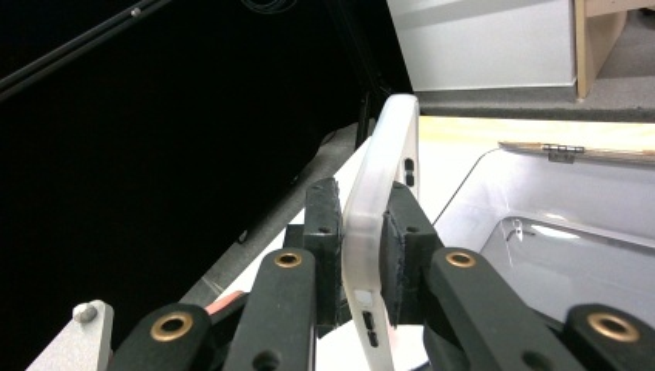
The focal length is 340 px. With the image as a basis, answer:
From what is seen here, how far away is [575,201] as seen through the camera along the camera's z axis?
31.7cm

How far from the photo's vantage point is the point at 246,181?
130.9 cm

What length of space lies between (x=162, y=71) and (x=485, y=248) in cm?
103.5

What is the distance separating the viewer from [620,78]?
51.20 inches

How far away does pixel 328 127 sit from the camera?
151.7cm

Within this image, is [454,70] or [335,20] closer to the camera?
[335,20]

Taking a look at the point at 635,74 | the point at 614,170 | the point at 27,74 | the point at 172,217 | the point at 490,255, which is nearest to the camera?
the point at 614,170

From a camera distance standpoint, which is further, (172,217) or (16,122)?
(172,217)

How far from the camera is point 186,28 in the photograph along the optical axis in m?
1.04

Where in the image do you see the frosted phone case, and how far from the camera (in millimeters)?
(377, 232), 88 millimeters

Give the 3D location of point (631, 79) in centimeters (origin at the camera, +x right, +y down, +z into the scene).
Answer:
(115.8, -40.2, 127.2)

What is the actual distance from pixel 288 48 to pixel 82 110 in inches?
28.21

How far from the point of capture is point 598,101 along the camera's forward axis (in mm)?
1262

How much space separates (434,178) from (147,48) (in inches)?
36.95

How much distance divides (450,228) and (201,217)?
1078mm

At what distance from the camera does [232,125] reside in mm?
1217

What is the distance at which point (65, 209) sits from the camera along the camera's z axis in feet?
3.10

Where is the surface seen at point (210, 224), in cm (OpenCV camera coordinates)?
(-43.3, 14.9, 125.3)
